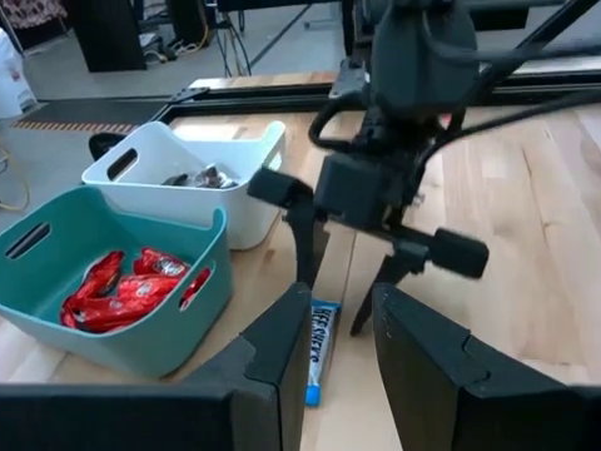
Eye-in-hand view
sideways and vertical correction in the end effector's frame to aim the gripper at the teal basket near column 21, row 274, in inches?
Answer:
left by 10.7, down by 4.3
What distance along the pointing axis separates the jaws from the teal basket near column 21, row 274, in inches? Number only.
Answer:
9.3
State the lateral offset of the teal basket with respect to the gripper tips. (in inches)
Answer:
left by 10.7
